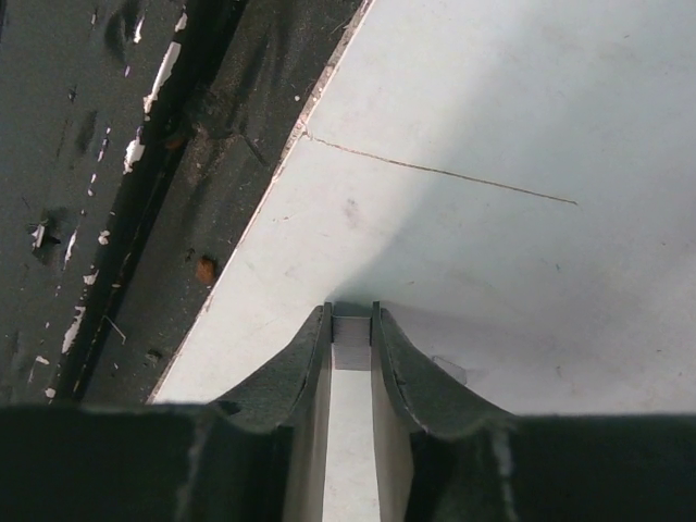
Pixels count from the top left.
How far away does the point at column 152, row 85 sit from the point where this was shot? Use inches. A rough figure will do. 5 inches
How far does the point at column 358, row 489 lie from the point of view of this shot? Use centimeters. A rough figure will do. 20 centimeters
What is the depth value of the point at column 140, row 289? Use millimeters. 177 millimeters
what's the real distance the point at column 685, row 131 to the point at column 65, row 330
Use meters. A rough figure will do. 0.20 meters
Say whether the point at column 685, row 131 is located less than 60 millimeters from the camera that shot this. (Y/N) N
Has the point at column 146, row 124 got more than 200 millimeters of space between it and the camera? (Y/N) N
